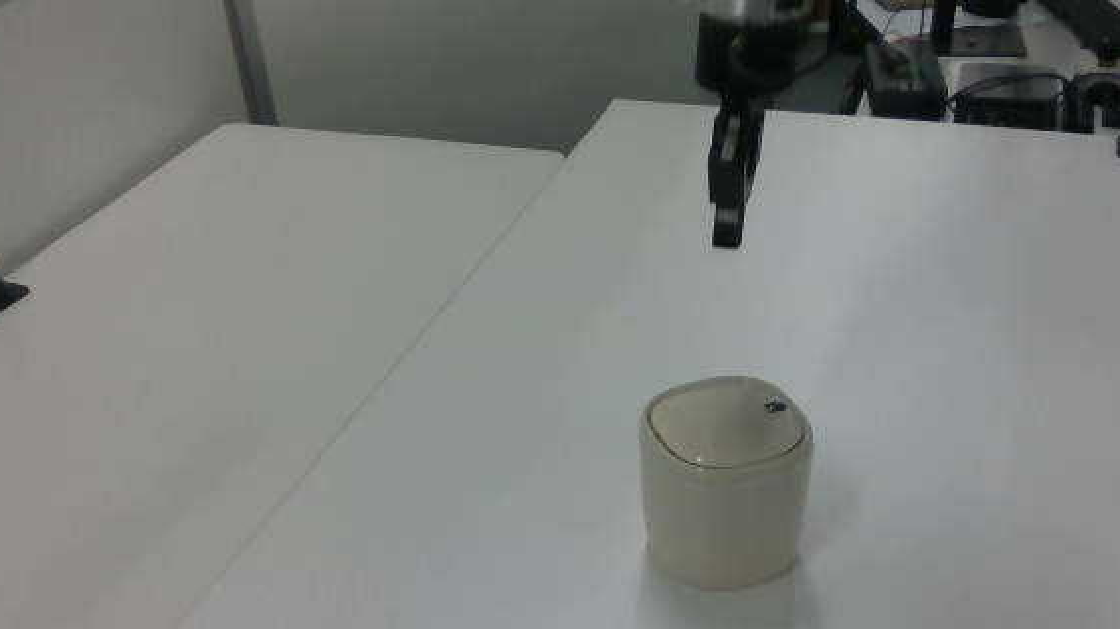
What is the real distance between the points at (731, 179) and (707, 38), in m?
0.103
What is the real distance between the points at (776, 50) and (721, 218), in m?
0.139
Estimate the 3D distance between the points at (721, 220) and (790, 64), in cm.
13.1
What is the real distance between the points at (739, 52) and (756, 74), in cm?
2.0
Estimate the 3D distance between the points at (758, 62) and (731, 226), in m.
0.135
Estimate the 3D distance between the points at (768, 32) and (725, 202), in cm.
13.7
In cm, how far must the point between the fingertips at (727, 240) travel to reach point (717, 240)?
1.1
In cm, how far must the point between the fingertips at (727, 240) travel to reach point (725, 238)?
1.5
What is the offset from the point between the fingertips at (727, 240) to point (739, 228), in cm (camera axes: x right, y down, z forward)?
0.7, -0.7, -1.5
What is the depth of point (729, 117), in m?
0.895
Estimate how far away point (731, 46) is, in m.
0.871
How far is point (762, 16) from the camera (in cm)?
86.2
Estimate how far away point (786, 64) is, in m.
0.882
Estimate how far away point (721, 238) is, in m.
0.967
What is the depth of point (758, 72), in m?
0.876
